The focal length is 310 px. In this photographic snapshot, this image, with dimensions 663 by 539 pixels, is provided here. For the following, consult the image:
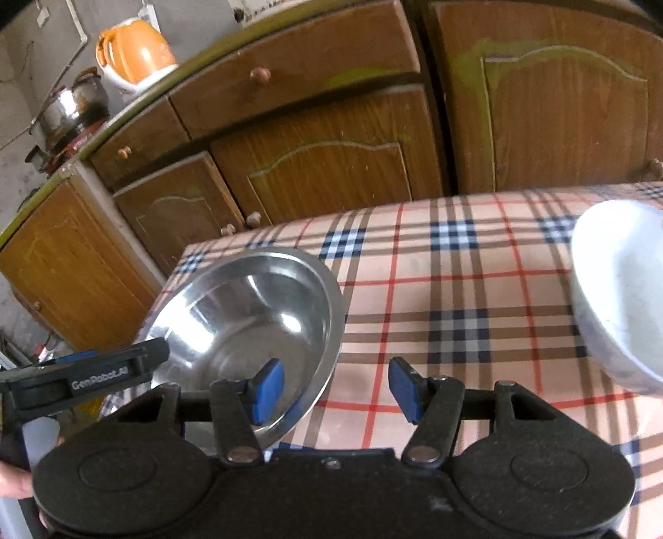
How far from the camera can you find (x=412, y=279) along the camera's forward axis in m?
0.233

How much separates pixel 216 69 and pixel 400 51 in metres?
0.254

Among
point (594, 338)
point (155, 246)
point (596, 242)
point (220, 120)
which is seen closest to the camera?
point (594, 338)

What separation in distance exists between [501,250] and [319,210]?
36.1 cm

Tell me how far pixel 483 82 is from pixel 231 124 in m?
0.368

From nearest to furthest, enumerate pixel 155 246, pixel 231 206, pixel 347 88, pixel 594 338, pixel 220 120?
1. pixel 594 338
2. pixel 347 88
3. pixel 220 120
4. pixel 231 206
5. pixel 155 246

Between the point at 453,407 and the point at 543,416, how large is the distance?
28mm

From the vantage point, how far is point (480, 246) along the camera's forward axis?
231 mm

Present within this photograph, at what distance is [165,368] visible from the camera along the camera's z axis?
18.9 cm

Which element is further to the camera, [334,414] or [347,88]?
[347,88]

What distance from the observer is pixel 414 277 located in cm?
23.4

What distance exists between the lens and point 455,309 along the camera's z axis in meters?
0.203

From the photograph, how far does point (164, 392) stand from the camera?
8.2 centimetres

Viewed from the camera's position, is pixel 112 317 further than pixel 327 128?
Yes

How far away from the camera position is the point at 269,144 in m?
0.449

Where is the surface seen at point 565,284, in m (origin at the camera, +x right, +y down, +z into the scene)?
(0.169, -0.005, 0.179)

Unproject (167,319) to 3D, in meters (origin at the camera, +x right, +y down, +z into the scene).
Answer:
(-0.122, 0.021, 0.202)

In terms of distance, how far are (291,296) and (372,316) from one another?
0.203 feet

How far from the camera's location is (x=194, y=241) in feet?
2.165

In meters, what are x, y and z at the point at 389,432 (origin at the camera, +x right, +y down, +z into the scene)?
(0.032, 0.081, 0.163)

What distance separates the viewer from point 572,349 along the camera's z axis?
151 millimetres

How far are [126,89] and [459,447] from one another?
82.3cm
